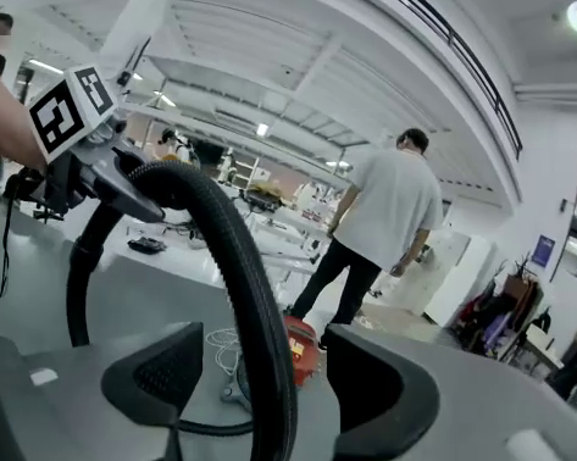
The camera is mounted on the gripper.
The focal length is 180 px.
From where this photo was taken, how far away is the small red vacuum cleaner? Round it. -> 0.7 m.
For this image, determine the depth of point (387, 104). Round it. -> 2.2 m.
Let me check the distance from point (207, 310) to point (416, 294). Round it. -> 3.8 m.
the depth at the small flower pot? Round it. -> Small flower pot not visible.
